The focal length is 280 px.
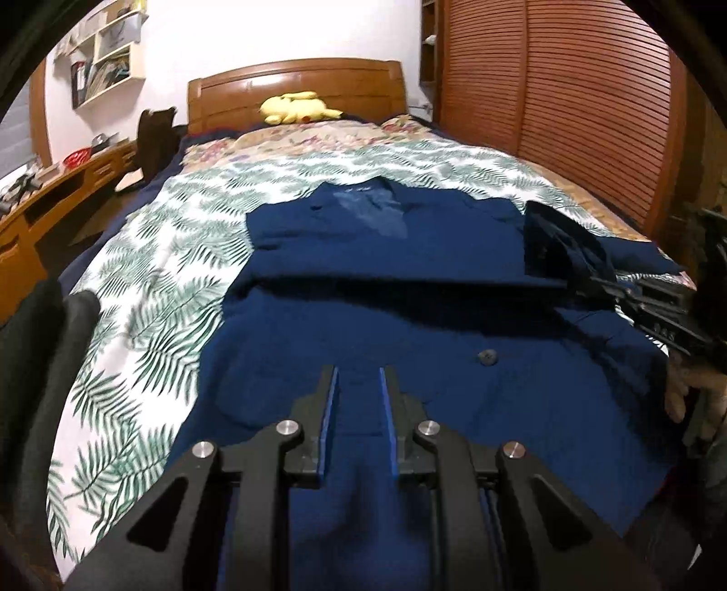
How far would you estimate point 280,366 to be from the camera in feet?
0.677

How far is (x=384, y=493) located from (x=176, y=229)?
0.548 m

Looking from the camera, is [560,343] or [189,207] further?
[189,207]

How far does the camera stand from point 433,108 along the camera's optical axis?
1366 mm

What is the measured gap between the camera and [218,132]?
124.8 centimetres

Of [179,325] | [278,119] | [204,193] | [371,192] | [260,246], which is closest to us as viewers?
[179,325]

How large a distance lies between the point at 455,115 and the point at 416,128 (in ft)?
0.805

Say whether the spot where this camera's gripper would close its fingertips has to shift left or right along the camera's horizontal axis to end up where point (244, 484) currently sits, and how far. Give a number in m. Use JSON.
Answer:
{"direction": "left", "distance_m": 0.027}

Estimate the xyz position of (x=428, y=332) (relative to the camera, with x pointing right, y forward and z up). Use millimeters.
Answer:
(62, 248, -27)

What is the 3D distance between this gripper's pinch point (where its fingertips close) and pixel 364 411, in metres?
0.068

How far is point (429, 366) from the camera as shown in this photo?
21.8 centimetres

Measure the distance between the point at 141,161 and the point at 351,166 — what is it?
95.2cm

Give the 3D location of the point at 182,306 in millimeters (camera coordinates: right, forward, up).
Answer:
(-211, 284, -4)

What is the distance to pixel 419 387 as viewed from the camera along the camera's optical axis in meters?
0.201

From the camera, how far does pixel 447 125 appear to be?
135.3cm

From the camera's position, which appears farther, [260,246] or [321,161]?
[321,161]

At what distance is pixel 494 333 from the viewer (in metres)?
0.242

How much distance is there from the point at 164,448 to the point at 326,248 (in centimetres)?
28.4

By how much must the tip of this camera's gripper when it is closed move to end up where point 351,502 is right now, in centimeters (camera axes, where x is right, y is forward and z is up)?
(-0.5, 0.0, -8.0)

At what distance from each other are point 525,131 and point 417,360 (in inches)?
45.66

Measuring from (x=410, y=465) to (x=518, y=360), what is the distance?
0.201 m

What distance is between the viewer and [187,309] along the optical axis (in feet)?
0.919

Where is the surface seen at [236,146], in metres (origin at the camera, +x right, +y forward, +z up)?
(-0.625, 1.148, 0.791)

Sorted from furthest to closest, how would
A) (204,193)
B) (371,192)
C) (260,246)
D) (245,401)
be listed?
(204,193) > (371,192) > (260,246) > (245,401)

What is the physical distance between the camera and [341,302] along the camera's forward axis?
0.279m

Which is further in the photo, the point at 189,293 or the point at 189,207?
the point at 189,207

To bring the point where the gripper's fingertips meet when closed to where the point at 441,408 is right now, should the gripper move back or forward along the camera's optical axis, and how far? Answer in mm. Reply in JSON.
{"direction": "forward", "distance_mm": 54}
